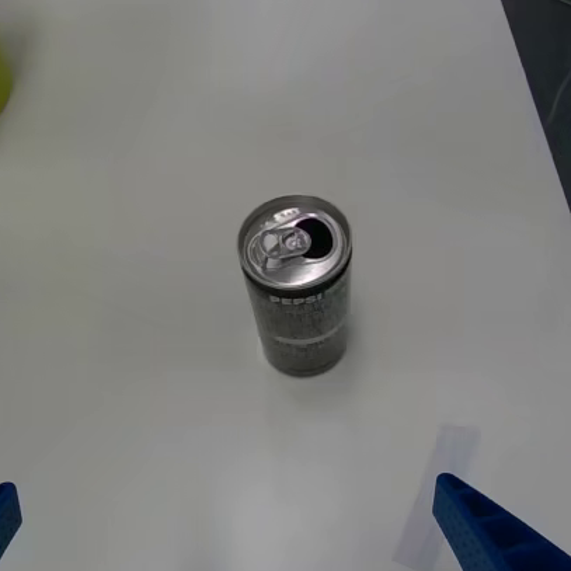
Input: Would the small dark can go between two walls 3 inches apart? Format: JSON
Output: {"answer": true}
